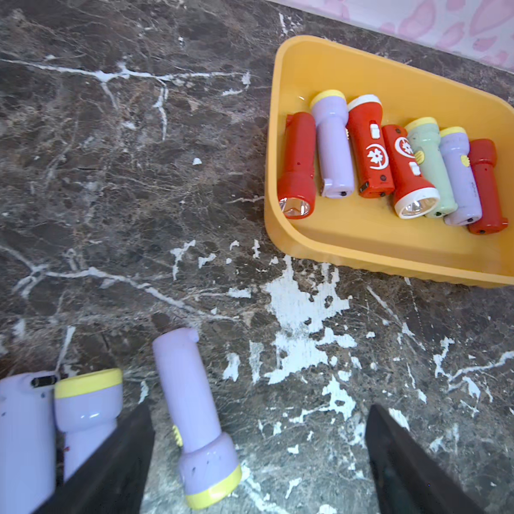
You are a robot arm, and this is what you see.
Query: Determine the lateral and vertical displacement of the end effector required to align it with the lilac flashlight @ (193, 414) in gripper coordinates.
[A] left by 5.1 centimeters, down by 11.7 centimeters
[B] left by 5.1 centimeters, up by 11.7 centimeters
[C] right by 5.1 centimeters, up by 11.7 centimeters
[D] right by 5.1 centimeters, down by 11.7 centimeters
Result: [A]
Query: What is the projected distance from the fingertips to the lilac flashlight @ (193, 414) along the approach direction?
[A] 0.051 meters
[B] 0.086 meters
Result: [B]
